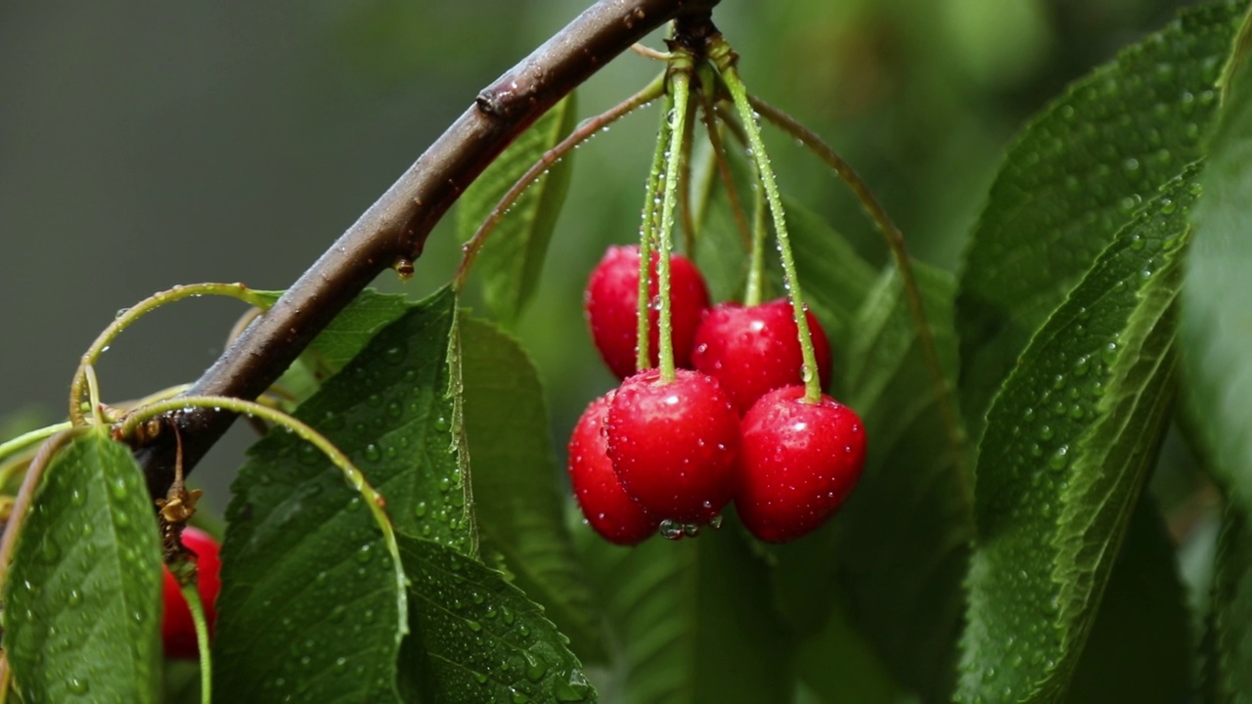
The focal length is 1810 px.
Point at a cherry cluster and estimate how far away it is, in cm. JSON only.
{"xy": [706, 415], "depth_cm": 23.2}
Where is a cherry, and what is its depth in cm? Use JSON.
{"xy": [603, 482], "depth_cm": 24.6}
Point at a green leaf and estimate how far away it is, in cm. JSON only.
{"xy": [895, 499], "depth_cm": 30.9}
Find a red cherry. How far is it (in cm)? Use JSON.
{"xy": [796, 462], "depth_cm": 23.5}
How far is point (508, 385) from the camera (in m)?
0.29
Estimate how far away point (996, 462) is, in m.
0.25
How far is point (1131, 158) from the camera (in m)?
0.26
